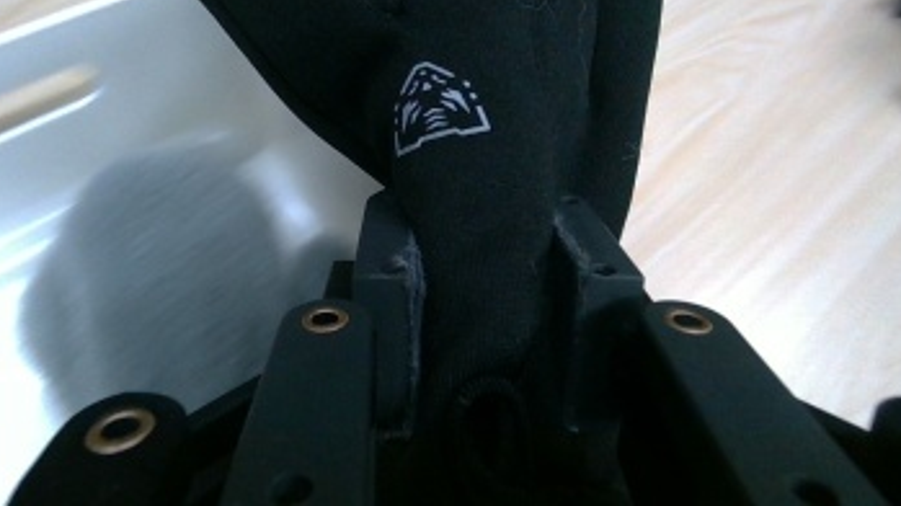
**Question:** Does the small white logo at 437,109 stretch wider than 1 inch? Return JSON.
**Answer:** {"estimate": false}

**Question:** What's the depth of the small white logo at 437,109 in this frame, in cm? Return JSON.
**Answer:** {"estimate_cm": 10}

